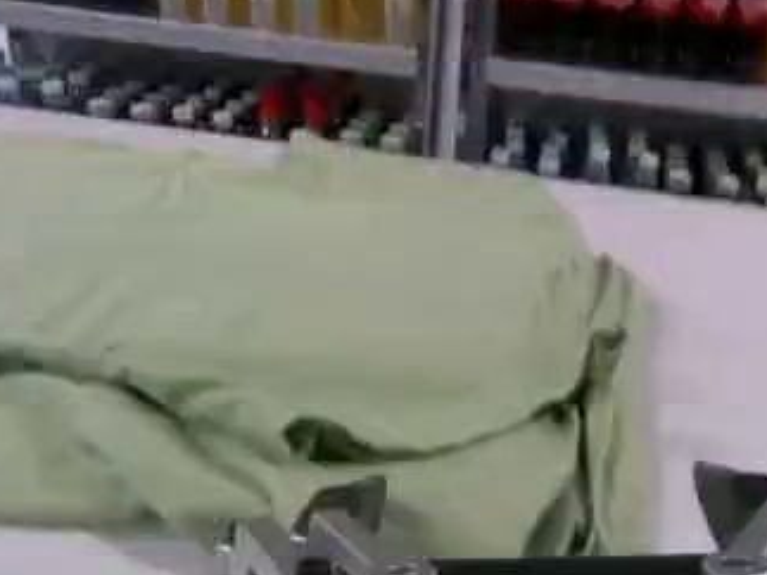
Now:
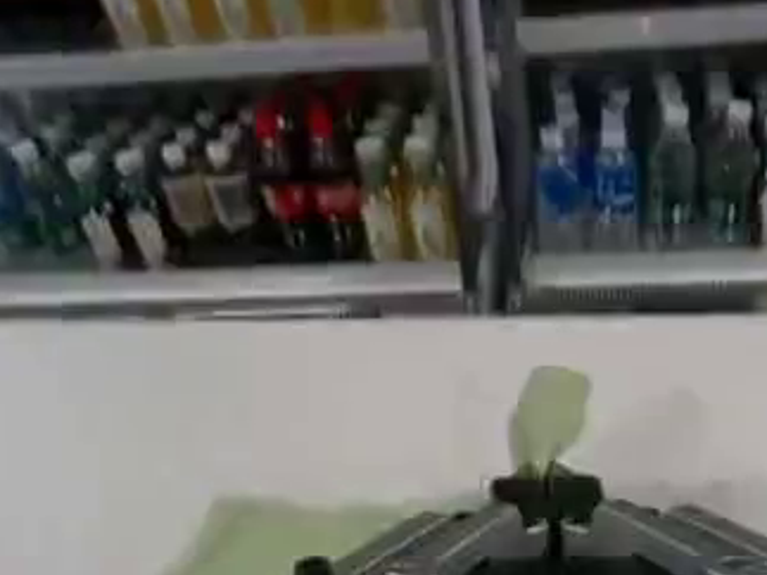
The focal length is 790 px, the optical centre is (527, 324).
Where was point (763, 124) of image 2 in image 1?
[667, 174]
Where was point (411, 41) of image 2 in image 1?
[402, 56]
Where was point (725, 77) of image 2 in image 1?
[643, 136]
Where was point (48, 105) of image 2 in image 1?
[76, 53]
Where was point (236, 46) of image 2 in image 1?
[258, 33]
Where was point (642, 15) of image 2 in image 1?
[584, 72]
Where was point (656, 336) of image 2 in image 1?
[545, 187]
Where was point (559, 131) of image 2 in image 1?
[507, 153]
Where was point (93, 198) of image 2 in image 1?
hidden
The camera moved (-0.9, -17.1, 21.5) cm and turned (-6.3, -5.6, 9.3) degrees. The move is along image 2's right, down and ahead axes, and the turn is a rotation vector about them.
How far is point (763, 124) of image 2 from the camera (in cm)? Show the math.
Same point in image 1: (667, 174)
Lens distortion: small
With the camera's turn undone = (667, 174) rotated by (6.3, 5.6, -9.3) degrees = (718, 49)
Disparity in y = 49 − 124 = -75 px
Pixels from centre = 49 − 324 = -275 px
Depth = (focal length × move down − pixels from centre × move ahead) / disparity = (790 × (-17.1) − (-275) × 21.5) / (-75) = (-13509 − (-5912.5)) / (-75) = -7596.5 / (-75) = 101.3 cm
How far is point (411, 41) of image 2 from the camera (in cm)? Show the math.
Same point in image 1: (402, 56)
Lens distortion: small
With the camera's turn undone = (402, 56) rotated by (6.3, 5.6, -9.3) degrees = (426, -22)
Disparity in y = -22 − 41 = -63 px
Pixels from centre = -22 − 324 = -346 px
Depth = (focal length × move down − pixels from centre × move ahead) / disparity = (790 × (-17.1) − (-346) × 21.5) / (-63) = (-13509 − (-7439)) / (-63) = -6070 / (-63) = 96.3 cm
